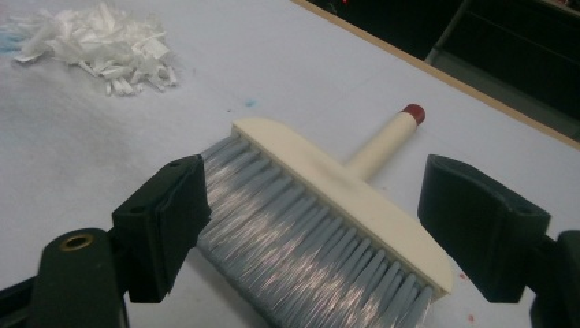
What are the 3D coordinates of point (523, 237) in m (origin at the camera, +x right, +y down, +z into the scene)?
(0.052, 0.016, 0.066)

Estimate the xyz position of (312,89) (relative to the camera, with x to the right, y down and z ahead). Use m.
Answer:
(0.023, -0.075, 0.301)

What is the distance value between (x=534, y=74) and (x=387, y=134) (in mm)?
1484

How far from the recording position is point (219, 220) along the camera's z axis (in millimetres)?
161

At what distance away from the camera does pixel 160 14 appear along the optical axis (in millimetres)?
331

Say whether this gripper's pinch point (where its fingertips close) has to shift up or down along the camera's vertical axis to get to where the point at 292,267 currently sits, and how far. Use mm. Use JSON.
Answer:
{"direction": "down", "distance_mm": 45}

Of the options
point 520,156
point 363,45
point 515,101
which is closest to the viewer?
point 520,156

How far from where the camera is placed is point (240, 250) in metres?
0.15

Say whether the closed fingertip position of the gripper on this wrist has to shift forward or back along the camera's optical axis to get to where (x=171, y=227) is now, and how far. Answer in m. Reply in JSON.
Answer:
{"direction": "back", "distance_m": 0.041}

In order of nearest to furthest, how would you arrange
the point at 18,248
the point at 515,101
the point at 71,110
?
1. the point at 18,248
2. the point at 71,110
3. the point at 515,101

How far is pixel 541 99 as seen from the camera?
1.33 metres

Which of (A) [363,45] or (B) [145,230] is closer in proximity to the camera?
(B) [145,230]

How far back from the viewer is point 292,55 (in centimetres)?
34.4

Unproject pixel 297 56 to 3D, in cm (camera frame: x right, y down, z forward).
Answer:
(0.9, -12.4, 34.5)

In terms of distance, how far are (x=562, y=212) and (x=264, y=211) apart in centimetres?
27.6

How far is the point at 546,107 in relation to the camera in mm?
1329

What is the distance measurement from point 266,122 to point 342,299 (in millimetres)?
133

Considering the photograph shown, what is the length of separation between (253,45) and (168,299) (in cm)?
27.9

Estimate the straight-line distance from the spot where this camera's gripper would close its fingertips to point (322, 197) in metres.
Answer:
0.07

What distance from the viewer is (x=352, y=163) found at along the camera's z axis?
0.740 feet

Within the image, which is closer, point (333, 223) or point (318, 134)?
point (333, 223)

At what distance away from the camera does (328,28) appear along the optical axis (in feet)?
1.44

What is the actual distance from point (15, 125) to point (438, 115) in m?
0.37

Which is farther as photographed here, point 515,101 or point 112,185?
point 515,101

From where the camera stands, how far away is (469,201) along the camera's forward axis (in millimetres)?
77

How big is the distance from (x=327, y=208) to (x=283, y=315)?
6.7cm

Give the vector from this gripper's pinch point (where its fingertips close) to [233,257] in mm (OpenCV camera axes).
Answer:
(-37, 41, 37)
